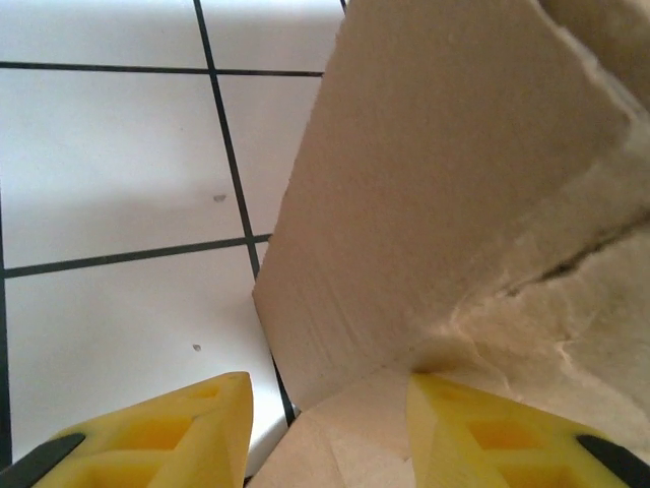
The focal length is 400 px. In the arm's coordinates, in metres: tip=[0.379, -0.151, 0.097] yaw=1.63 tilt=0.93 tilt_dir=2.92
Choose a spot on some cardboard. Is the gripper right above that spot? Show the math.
Cardboard: at (461, 239)
Going straight down, the gripper lands at: (256, 405)
Error right in the picture ~ 0.007 m
Error up in the picture ~ 0.022 m
Picture right, in the arm's axes = (cos(yaw), sin(yaw)) = (cos(1.63), sin(1.63)) = (-0.059, 0.998)
Picture up, in the arm's axes = (-sin(yaw), cos(yaw)) = (-0.998, -0.059)
Move = error right * picture right + error up * picture up = 0.007 * (-0.059, 0.998) + 0.022 * (-0.998, -0.059) = (-0.022, 0.006) m
New position = tip + move = (0.379, -0.151) + (-0.022, 0.006) = (0.357, -0.145) m
Distance to move = sqrt((-0.022)**2 + 0.006**2) = 0.023 m
Lined up (within 0.02 m)? 0.023 >= 0.02, so no
